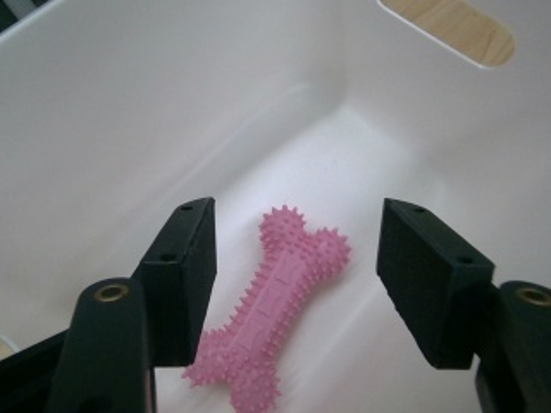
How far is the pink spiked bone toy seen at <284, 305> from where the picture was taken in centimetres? 21.0cm
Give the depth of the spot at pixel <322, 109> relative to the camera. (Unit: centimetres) 28.8cm
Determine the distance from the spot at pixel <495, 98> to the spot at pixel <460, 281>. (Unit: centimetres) 17.7cm
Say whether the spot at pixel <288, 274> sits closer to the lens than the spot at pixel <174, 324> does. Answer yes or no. no
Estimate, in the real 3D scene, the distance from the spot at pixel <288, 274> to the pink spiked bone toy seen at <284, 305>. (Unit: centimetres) 1.7cm
